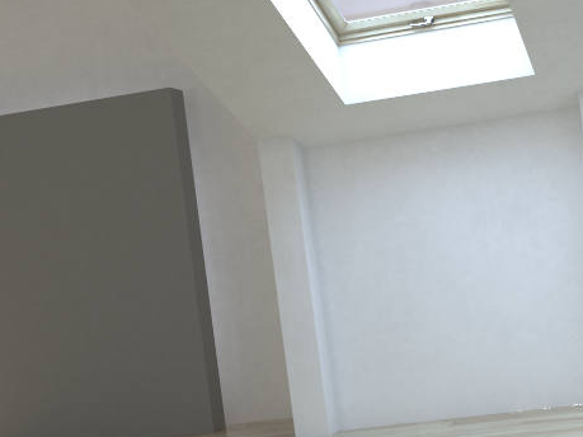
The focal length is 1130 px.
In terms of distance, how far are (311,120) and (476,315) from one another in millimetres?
1435

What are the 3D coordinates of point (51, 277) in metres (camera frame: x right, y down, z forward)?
(-1.54, 0.39, 7.83)

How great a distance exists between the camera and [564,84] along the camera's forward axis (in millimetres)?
5907

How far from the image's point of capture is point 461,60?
5.96m

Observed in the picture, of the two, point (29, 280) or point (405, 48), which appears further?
point (29, 280)

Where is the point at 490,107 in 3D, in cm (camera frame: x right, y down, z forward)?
(109, -62, 616)

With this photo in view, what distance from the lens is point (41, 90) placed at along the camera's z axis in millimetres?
8229

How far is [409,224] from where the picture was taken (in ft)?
21.2

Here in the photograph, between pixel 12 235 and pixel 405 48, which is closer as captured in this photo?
pixel 405 48

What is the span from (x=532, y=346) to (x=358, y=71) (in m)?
1.80

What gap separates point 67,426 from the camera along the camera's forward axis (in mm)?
7783

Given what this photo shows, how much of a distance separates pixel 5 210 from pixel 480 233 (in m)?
3.35

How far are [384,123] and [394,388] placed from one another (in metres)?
1.51

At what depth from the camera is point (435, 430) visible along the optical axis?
6030 mm

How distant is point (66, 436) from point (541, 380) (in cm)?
330

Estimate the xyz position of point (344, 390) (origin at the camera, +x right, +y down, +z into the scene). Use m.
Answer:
(0.31, 1.00, 6.58)

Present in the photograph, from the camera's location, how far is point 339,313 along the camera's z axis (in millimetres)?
6596

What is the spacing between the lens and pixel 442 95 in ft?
19.9

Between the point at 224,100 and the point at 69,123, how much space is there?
194cm

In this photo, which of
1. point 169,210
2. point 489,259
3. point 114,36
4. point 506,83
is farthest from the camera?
point 114,36

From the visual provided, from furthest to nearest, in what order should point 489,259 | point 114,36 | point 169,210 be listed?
point 114,36, point 169,210, point 489,259

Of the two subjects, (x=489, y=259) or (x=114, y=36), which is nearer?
(x=489, y=259)

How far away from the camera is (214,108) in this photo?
7793 mm
